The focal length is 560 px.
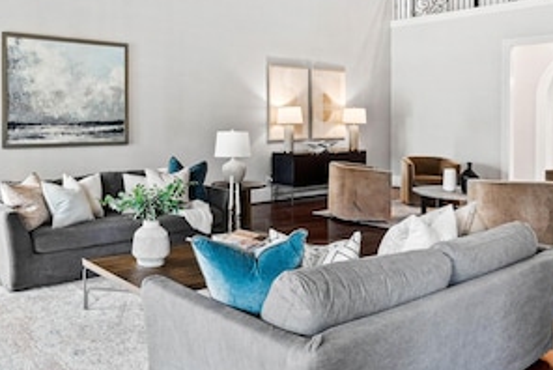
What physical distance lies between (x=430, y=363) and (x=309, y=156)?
547 centimetres

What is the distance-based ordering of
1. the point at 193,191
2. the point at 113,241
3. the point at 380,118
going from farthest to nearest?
the point at 380,118 > the point at 193,191 > the point at 113,241

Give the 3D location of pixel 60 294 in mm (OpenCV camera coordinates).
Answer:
(-1501, 750, 3821)

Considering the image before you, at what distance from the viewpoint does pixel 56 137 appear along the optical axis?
5.61 m

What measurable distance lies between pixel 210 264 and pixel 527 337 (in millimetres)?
1732

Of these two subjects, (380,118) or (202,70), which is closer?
(202,70)

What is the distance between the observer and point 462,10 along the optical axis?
846 centimetres

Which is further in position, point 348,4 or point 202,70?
point 348,4

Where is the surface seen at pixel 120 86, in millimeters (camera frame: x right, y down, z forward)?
(-1768, -1105, 6036)

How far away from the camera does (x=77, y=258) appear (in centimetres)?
411

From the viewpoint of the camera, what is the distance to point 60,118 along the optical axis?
5.62m

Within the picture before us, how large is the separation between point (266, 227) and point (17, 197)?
308 cm

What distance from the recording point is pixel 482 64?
830 cm

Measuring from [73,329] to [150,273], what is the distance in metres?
0.57

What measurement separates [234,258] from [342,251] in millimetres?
684

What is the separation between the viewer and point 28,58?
5270 millimetres

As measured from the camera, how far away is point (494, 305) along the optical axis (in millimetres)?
2636

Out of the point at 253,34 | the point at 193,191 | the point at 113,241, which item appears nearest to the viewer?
the point at 113,241

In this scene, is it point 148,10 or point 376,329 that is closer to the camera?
point 376,329

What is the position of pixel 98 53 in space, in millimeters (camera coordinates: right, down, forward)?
(-1964, -1442, 5788)

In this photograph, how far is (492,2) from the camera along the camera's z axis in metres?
8.67

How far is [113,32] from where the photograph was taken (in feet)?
19.3

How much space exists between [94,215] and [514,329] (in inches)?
118
